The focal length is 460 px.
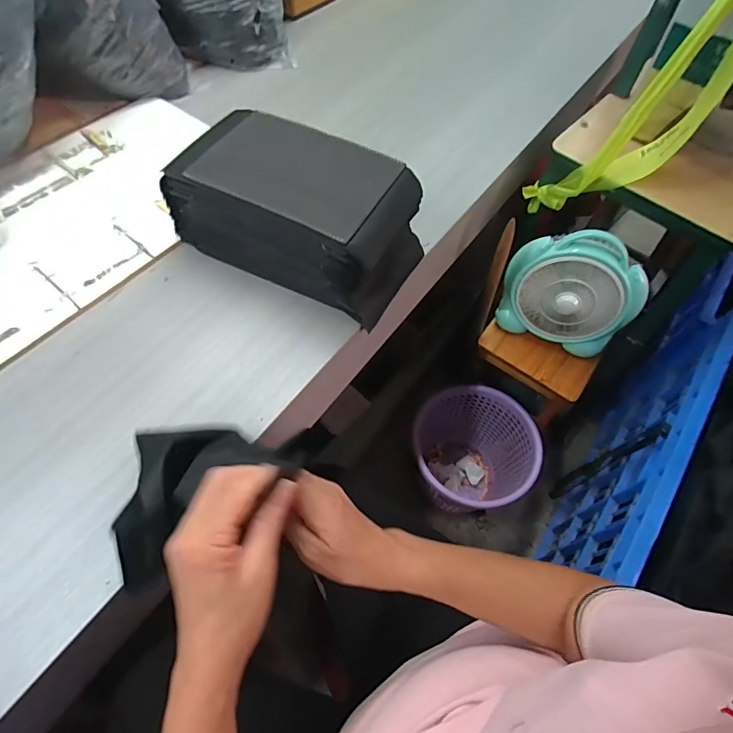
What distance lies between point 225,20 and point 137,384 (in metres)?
0.672

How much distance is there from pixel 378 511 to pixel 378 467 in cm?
10.1

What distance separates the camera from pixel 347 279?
1.735ft

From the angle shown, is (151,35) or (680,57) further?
(151,35)

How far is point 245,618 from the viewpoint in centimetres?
29.2

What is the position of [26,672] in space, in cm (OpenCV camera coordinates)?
(-29.5, 26.5, 40.0)

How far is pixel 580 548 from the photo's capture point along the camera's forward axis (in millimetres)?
835

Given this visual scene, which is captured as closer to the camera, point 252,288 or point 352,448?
point 252,288

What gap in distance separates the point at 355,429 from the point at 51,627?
0.721 meters

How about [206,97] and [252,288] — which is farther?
[206,97]

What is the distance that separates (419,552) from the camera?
1.303 ft

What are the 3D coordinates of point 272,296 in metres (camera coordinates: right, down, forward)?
(-0.124, -0.092, 0.605)

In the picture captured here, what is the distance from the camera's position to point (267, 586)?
303 mm

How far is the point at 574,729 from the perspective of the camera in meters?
0.242

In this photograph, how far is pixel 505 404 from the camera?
3.447 feet

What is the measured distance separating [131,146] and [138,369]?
1.357ft

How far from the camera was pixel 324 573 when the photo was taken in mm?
363

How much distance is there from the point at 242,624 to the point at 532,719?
0.182 meters

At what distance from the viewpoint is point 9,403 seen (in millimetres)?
516

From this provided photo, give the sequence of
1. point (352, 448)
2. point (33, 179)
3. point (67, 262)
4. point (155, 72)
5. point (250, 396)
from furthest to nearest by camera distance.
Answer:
point (352, 448) > point (155, 72) > point (33, 179) > point (67, 262) > point (250, 396)

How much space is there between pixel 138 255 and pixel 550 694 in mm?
643

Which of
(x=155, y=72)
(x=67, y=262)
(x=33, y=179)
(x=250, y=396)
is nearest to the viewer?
(x=250, y=396)

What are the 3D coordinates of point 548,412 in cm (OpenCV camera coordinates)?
(43.6, 11.0, 110.5)
